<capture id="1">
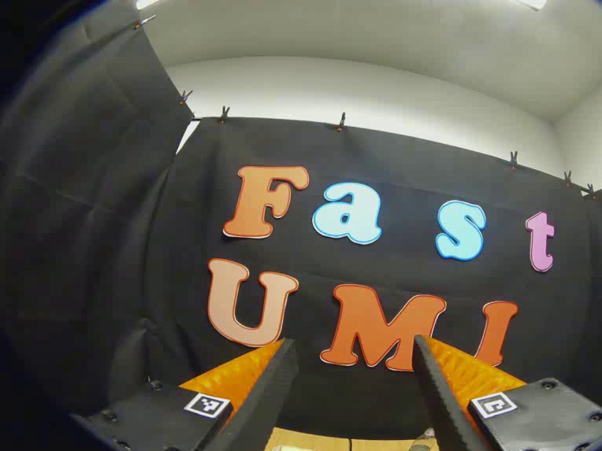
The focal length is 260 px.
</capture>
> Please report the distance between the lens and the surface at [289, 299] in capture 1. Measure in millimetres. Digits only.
663
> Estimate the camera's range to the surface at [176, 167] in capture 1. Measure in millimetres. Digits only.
793
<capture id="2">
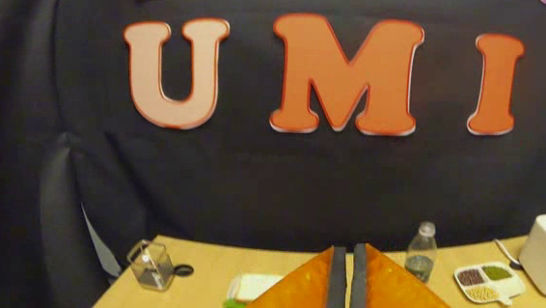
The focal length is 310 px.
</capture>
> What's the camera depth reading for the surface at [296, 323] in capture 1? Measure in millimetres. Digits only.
652
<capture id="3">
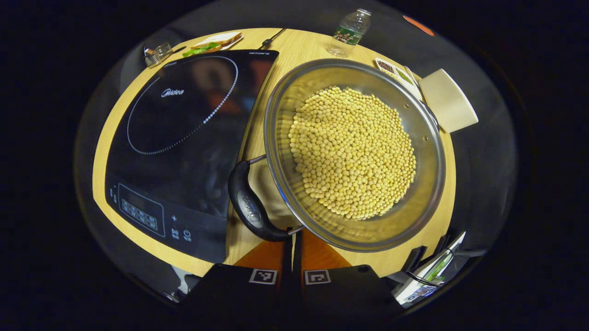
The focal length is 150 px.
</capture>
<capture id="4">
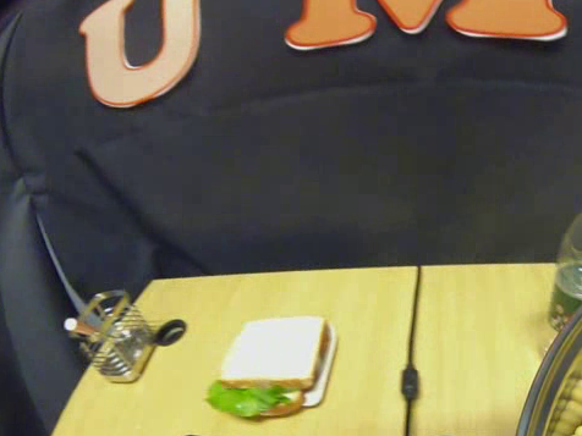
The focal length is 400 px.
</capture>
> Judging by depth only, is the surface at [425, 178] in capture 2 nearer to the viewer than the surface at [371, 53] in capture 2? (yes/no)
No.
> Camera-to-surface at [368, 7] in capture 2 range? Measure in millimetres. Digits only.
514
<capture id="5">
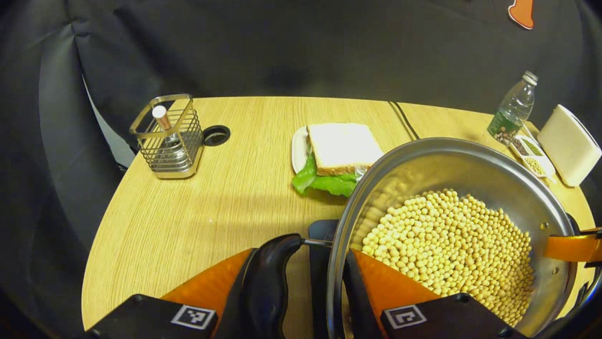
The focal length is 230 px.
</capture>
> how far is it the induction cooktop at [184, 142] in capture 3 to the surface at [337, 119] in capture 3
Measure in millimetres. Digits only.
175
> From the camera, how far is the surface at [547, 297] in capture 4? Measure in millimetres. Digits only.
376
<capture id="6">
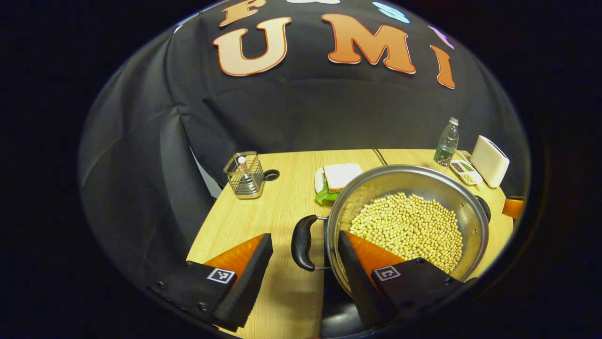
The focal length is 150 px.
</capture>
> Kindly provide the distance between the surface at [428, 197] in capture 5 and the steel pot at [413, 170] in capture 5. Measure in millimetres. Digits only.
45
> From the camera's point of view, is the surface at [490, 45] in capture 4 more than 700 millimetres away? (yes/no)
No.
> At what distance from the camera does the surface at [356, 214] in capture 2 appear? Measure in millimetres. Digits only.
707
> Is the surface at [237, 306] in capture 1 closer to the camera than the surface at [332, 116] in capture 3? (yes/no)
No.
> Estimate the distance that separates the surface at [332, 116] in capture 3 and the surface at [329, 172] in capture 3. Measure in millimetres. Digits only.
79
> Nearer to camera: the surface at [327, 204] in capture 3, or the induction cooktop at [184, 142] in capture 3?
induction cooktop at [184, 142] in capture 3
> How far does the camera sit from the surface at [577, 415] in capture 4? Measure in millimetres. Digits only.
108
